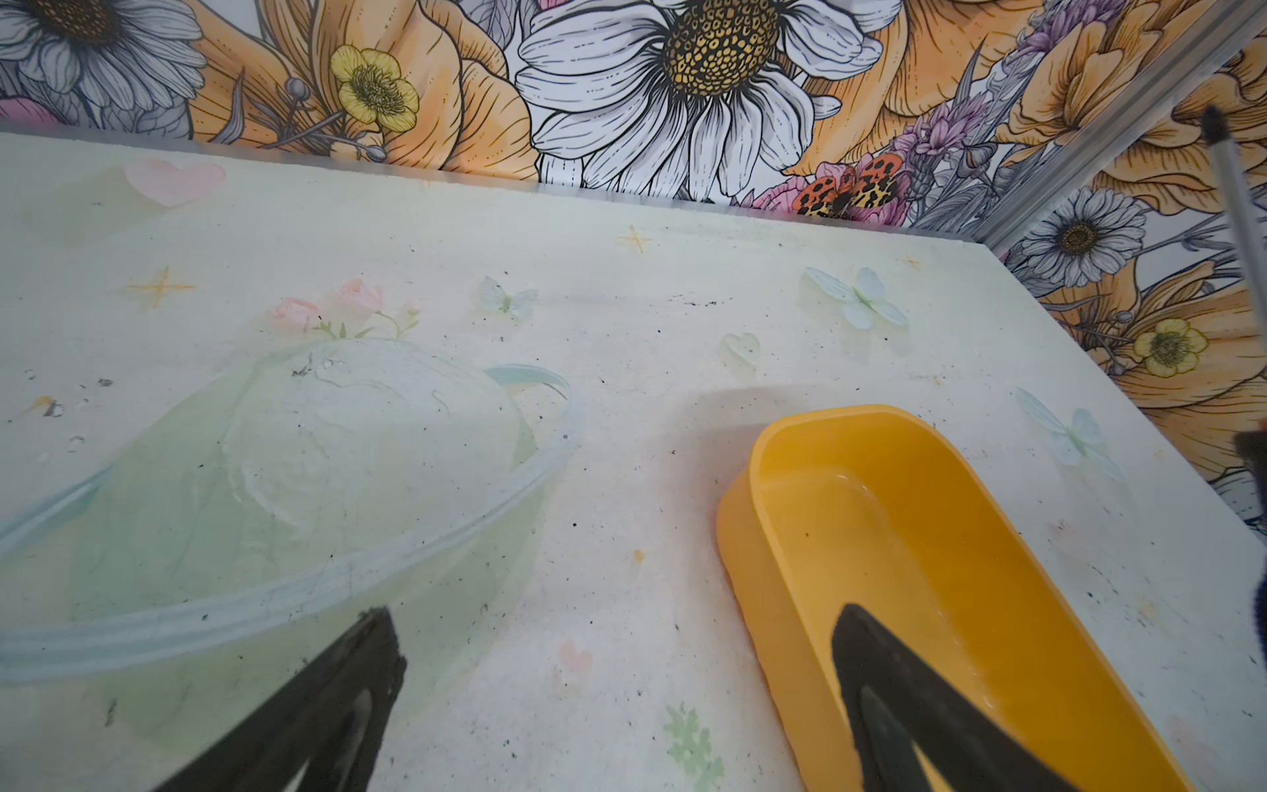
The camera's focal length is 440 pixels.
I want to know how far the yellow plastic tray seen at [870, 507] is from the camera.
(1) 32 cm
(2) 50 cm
1
